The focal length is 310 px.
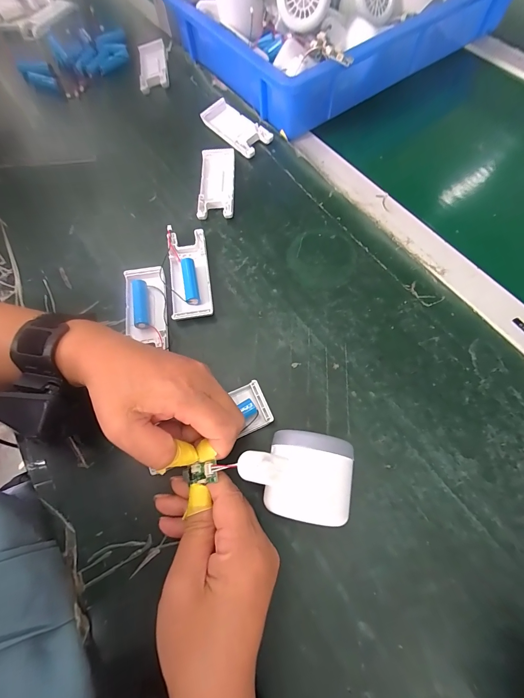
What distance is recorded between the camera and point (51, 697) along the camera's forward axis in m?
0.187

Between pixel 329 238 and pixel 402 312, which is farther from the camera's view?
pixel 329 238

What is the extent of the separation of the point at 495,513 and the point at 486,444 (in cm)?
5.1

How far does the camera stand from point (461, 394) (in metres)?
0.276

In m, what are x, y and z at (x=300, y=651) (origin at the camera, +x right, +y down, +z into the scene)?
(0.026, 0.204, 0.212)

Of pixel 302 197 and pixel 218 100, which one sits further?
pixel 218 100

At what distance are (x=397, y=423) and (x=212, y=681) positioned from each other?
0.681 feet

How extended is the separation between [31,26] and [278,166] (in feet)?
1.698

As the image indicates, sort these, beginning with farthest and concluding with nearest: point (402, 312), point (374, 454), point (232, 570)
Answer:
point (402, 312) → point (374, 454) → point (232, 570)

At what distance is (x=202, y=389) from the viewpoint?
21.3 centimetres

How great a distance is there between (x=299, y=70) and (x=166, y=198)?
196 mm

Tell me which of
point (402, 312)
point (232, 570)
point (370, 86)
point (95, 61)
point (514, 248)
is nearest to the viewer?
point (232, 570)

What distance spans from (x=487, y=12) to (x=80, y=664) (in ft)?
2.670

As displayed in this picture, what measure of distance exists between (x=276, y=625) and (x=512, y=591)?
0.556 feet

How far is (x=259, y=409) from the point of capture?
26.8cm

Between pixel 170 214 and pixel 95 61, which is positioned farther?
pixel 95 61

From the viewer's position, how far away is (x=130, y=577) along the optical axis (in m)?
0.229

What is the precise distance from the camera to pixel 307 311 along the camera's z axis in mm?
313

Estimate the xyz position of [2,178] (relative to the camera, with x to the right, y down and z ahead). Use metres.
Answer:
(-0.321, -0.211, 0.388)

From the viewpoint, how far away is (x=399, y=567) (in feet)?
0.752

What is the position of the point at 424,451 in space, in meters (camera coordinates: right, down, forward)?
(0.135, 0.085, 0.259)

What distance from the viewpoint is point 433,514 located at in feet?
0.793

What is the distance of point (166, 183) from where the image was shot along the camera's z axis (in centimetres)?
37.3
